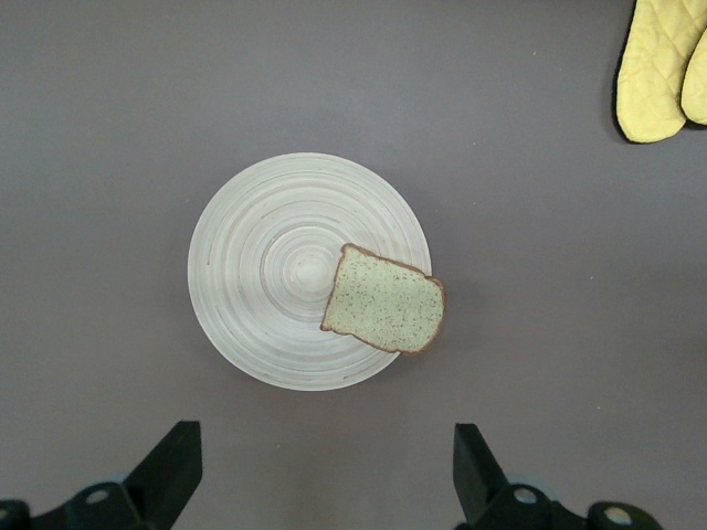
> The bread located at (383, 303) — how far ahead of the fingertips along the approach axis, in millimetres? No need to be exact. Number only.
364
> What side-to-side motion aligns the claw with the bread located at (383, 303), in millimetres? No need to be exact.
43 right
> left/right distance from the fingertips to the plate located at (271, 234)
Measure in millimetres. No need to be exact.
99 left
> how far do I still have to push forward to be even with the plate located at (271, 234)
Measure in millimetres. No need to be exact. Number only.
387
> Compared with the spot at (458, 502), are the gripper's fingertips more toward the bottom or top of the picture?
top
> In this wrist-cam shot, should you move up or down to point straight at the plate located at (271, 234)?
up
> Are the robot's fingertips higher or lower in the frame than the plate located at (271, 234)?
lower
